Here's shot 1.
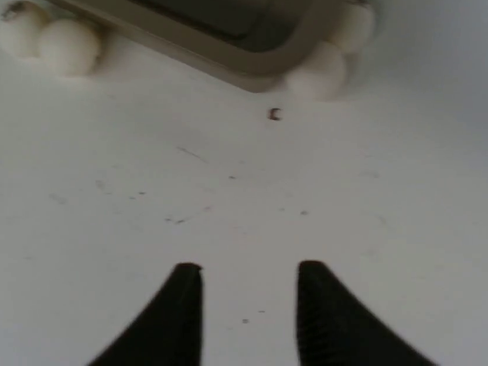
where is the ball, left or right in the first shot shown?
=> left
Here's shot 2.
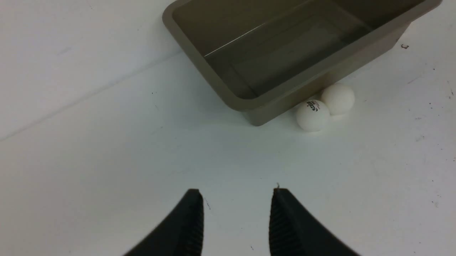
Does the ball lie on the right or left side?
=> right
